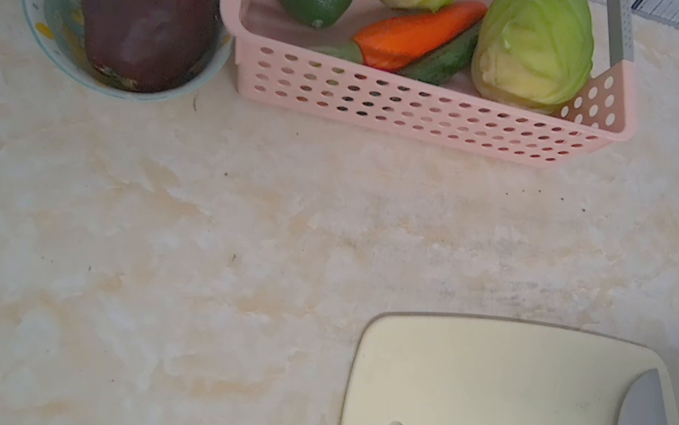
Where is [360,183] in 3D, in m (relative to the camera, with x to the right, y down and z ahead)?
(0.017, -0.020, 0.371)

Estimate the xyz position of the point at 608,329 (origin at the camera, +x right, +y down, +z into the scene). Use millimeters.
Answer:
(225, 91, 405)

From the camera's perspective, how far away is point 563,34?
34.6 cm

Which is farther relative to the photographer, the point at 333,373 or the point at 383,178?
the point at 383,178

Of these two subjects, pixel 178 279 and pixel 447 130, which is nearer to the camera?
pixel 178 279

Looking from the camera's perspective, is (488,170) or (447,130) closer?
(447,130)

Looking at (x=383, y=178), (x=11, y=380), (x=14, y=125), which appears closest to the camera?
(x=11, y=380)

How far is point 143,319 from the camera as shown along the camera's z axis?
0.309 meters

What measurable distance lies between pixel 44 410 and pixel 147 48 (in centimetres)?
20.2

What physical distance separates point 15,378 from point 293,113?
233 mm

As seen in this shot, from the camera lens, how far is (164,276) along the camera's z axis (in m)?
0.318

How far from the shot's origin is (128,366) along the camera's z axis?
0.301m

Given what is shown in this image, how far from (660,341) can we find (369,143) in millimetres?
299

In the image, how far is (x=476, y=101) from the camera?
32.3 cm

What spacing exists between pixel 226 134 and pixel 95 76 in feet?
0.284

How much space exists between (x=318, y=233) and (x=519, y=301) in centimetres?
16.9

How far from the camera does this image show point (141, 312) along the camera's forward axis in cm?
31.0

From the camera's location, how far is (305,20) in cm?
36.2

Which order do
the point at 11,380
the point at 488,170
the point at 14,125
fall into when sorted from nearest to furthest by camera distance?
1. the point at 11,380
2. the point at 14,125
3. the point at 488,170

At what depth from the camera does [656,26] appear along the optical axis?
0.505m

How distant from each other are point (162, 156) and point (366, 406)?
0.209 m

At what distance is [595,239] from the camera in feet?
1.381

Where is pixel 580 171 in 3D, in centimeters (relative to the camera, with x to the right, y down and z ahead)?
(21.5, -3.4, 43.3)
